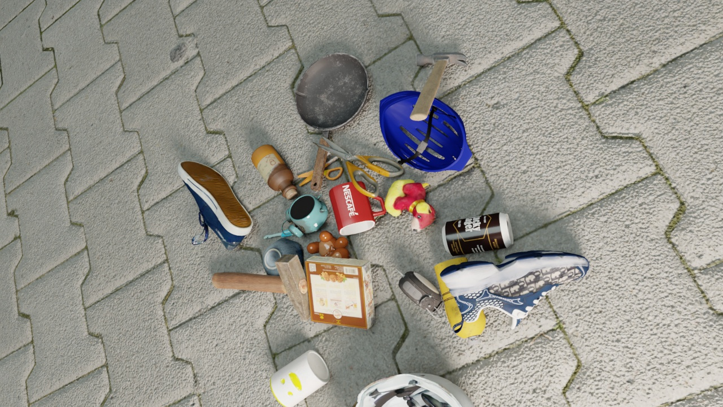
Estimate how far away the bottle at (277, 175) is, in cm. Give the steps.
Edges: (257, 147), (293, 198)
True size across the view: about 15.3 cm
Size in pixels = sqrt((293 - 257)^2 + (198 - 147)^2) = 62 px
Focal length: about 520 px
Distance from the camera = focal length * true size / size in pixels = 520 * 15.3 / 62 = 128.3 cm
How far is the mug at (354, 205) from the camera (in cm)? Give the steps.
Edges: (348, 181), (362, 232)
True size across the view: about 11.8 cm
Size in pixels = sqrt((362 - 348)^2 + (232 - 181)^2) = 53 px
Distance from the camera = focal length * true size / size in pixels = 520 * 11.8 / 53 = 115.8 cm
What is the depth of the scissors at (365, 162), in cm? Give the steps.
Edges: (313, 142), (403, 173)
True size across the view: about 21.6 cm
Size in pixels = sqrt((403 - 313)^2 + (173 - 142)^2) = 95 px
Distance from the camera = focal length * true size / size in pixels = 520 * 21.6 / 95 = 118.2 cm
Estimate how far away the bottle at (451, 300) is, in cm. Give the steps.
Edges: (448, 259), (472, 336)
True size across the view: about 15.9 cm
Size in pixels = sqrt((472 - 448)^2 + (336 - 259)^2) = 81 px
Distance from the camera = focal length * true size / size in pixels = 520 * 15.9 / 81 = 102.1 cm
